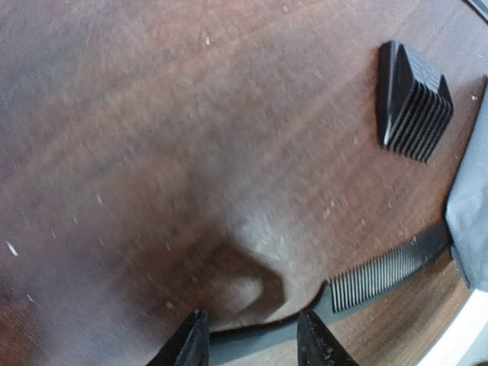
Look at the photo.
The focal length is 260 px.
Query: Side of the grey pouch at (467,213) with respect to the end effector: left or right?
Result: Right.
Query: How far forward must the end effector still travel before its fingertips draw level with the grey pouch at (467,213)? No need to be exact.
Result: 4 centimeters.
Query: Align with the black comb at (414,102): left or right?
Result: Right.
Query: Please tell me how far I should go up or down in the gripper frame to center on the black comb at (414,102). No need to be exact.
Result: 8 centimeters up.
